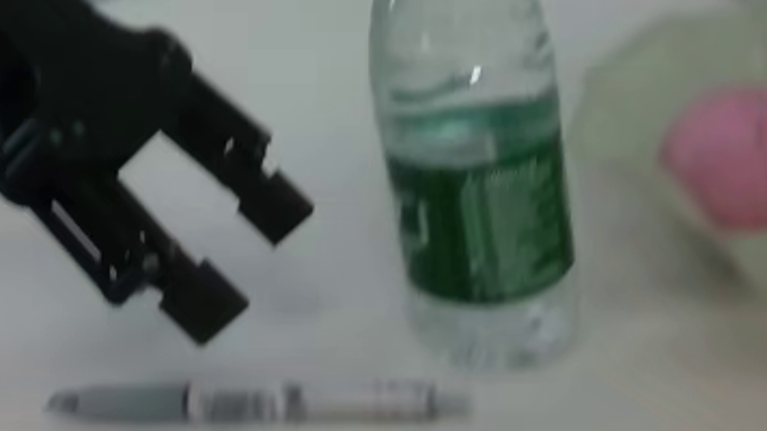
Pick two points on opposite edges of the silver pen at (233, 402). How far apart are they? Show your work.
Real size ≈ 14.9 cm
Endpoints: (48, 404), (470, 400)
Size in the image = √((470 − 48)² + (404 − 400)²) = 422 px
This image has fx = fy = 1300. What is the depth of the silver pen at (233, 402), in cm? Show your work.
Distance = focal length × real size / size in the image = 1300 × 14.9 / 422 = 45.9 cm
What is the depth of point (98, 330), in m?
0.51
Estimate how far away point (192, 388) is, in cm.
44.4
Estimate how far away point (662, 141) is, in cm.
48.7
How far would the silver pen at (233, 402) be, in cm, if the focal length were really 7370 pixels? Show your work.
Distance = focal length × real size / size in the image = 7370 × 14.9 / 422 = 260.2 cm
